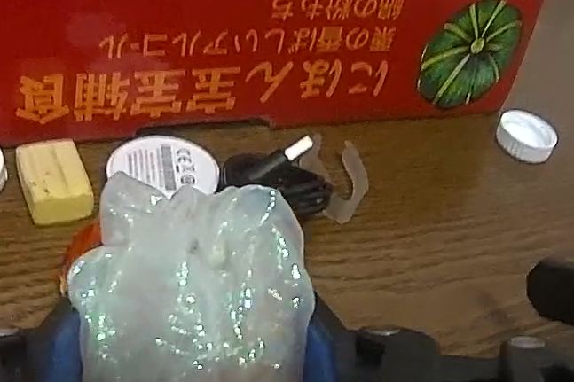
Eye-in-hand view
Would moving the pale yellow rectangular block located at (53, 175) leftward in the camera view bring it horizontally closer to the round white lid located at (521, 132)?

no

With x counting up from the image's left edge, would assigning the round white lid located at (521, 132)'s x to the pale yellow rectangular block located at (53, 175) by mistake give an x that is too small or too large?

too large

Suppose the arm on whichever side of the frame is closer handles the iridescent plastic bag located at (191, 300). Is that the left-side arm?

yes

